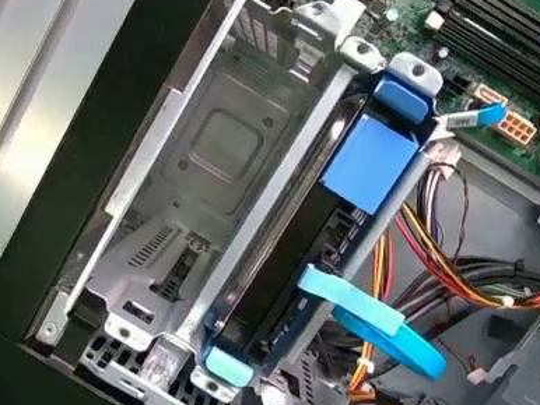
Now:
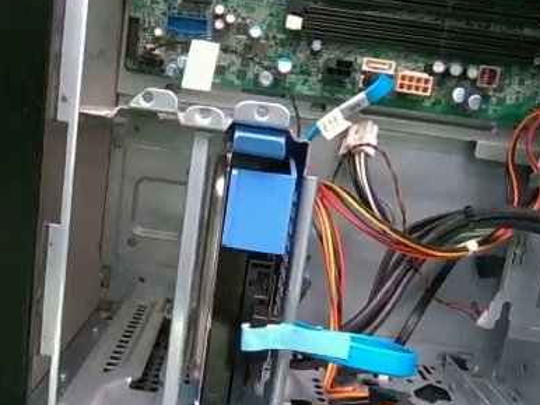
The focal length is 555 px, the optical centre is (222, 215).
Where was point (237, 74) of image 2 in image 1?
hidden
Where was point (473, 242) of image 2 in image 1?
[509, 298]
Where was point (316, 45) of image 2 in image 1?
[443, 52]
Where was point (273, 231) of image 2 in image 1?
[373, 188]
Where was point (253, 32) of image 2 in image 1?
[390, 15]
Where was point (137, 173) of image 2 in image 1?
[216, 103]
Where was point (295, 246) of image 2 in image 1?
[381, 215]
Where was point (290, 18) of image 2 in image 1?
[433, 15]
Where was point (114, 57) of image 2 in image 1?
out of view
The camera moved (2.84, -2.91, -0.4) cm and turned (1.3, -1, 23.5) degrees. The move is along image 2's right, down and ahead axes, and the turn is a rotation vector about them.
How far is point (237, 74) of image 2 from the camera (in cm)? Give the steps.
In image 1: hidden, so can't triangulate
Estimated depth ≈ 30.9 cm
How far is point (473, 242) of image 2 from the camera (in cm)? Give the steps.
In image 1: (509, 298)
Lens distortion: small
Without the rotation = (509, 298) rotated by (-1.3, 1, -23.5) degrees = (534, 187)
Shift in x = 534 - 473 = 61 px
Pixels from centre = 534 - 222 = 312 px
Depth = (focal length * move right - pixels from centre * move ahead) / shift = (555 * 2.84 - 312 * (-0.4)) / 61 = (1576.2 - (-124.8)) / 61 = 1701 / 61 = 27.9 cm
